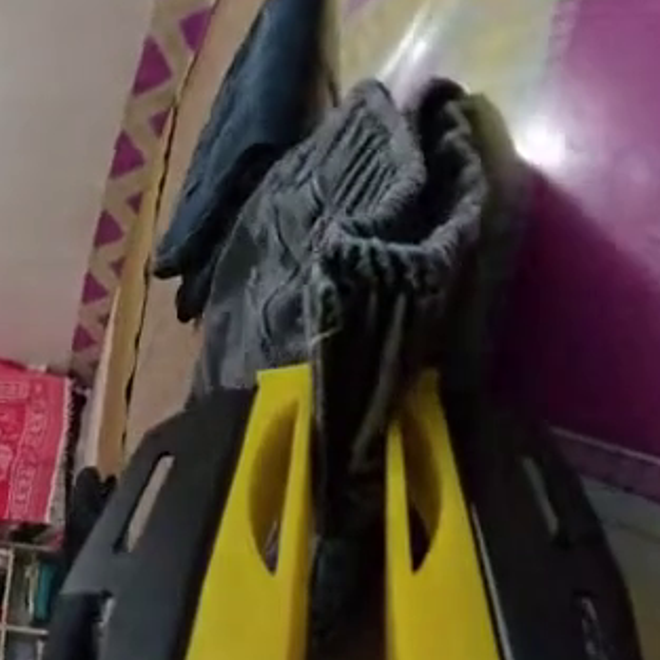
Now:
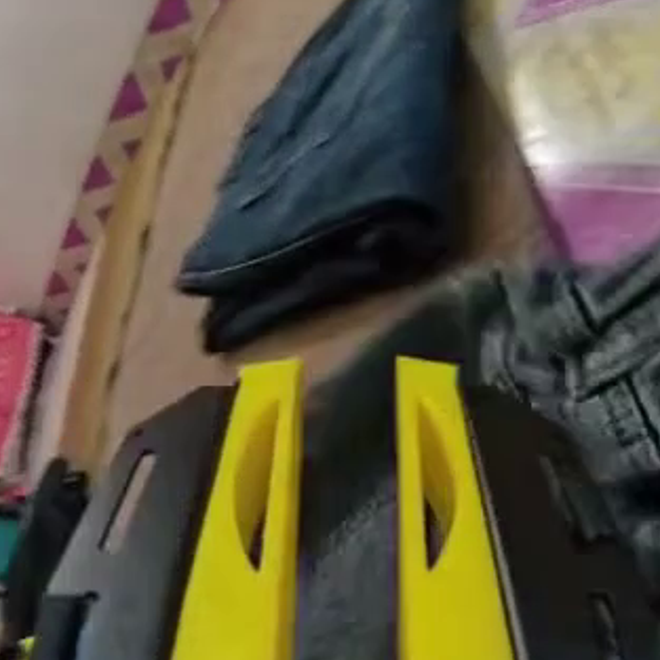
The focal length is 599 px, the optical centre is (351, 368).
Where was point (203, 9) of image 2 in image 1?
[180, 65]
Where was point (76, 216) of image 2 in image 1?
[92, 270]
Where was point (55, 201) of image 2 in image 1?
[71, 259]
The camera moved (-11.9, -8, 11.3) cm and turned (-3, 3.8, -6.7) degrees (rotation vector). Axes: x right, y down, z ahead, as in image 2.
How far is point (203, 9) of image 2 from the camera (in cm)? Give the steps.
Match in image 1: (180, 65)
Lens distortion: too large to triangulate
Estimated depth ≈ 180.0 cm
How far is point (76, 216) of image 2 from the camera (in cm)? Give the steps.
Match in image 1: (92, 270)
Lens distortion: too large to triangulate
Estimated depth ≈ 261.5 cm
